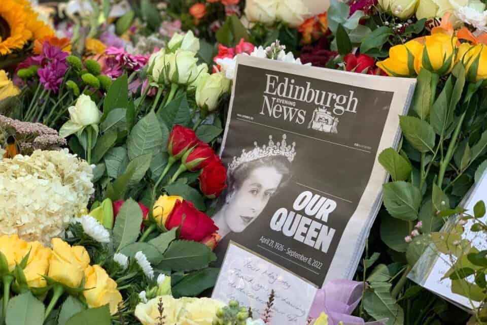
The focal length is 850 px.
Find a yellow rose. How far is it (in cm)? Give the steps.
Location: (101, 289)
Endpoints: (88, 266), (114, 313)
Span in the image = √((114 − 88)² + (313 − 266)²) = 54 px
True span ≈ 6.2 cm
Distance from the camera = focal length × true span / span in the image = 850 × 6.2 / 54 = 97.6 cm
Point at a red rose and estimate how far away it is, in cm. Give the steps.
Location: (190, 222)
Endpoints: (171, 212), (212, 233)
Span in the image = √((212 − 171)² + (233 − 212)²) = 46 px
True span ≈ 6.0 cm
Distance from the camera = focal length × true span / span in the image = 850 × 6.0 / 46 = 110.9 cm
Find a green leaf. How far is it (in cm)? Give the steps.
Location: (186, 256)
Endpoints: (162, 259), (214, 253)
Span in the image = √((214 − 162)² + (259 − 253)²) = 52 px
True span ≈ 6.7 cm
Distance from the camera = focal length × true span / span in the image = 850 × 6.7 / 52 = 109.5 cm
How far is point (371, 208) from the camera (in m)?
1.055
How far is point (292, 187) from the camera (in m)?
1.134
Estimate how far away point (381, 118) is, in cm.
106.5
